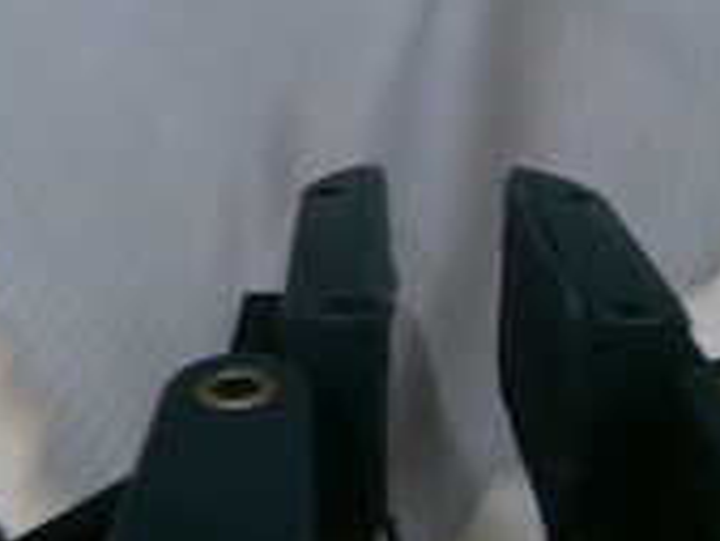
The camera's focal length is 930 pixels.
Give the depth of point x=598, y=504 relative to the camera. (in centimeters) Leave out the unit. 7.7
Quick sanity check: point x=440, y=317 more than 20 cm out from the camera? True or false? false
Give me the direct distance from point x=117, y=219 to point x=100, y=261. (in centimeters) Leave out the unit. 0.8
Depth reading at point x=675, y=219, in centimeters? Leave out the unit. 14.5
